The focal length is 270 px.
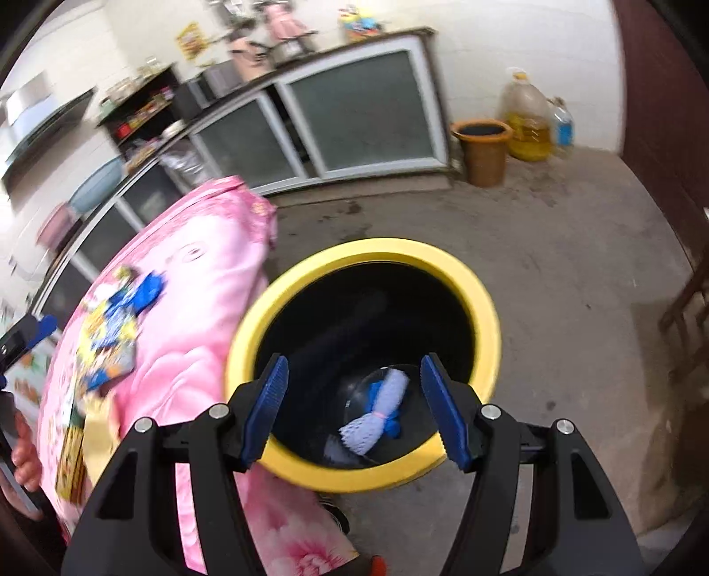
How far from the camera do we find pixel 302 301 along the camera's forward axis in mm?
347

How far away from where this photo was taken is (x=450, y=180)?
44.22 inches

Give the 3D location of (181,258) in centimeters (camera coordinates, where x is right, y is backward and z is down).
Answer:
(-29.3, -39.1, -4.9)

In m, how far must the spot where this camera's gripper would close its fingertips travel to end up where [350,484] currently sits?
0.109

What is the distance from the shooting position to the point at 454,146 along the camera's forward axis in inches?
40.92

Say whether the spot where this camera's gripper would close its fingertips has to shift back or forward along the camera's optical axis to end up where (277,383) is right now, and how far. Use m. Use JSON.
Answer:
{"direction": "back", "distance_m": 0.029}

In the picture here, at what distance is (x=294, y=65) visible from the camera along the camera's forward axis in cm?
81.0

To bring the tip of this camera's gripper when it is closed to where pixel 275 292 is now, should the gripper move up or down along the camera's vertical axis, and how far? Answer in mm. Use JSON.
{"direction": "up", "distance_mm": 30}

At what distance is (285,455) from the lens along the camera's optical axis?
19.3 centimetres

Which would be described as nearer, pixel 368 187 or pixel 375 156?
pixel 375 156

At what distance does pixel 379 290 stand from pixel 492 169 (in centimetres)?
101.5

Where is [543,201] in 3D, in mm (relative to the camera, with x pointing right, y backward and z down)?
(807, -921, -368)

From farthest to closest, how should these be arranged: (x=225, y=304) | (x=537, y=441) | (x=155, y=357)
1. (x=225, y=304)
2. (x=155, y=357)
3. (x=537, y=441)

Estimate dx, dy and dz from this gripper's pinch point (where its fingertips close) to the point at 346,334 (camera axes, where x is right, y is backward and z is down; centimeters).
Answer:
(-1.3, -26.3, 3.2)

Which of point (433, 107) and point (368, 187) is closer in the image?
point (433, 107)

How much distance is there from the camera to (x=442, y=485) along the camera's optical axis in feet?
1.588

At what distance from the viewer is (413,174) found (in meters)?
1.146

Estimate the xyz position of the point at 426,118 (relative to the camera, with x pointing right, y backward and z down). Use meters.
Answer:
(0.279, -0.895, -0.663)

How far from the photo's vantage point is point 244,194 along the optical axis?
72.0 cm

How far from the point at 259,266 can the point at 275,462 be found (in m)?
0.383

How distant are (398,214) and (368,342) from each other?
2.811ft

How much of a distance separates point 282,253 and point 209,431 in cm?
124.1

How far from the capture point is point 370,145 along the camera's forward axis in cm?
108.0

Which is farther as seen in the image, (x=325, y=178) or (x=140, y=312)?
(x=325, y=178)

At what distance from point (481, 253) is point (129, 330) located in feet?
3.216

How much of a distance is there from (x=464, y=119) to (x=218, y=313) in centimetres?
162.8

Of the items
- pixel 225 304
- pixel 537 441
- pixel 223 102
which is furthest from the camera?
pixel 223 102
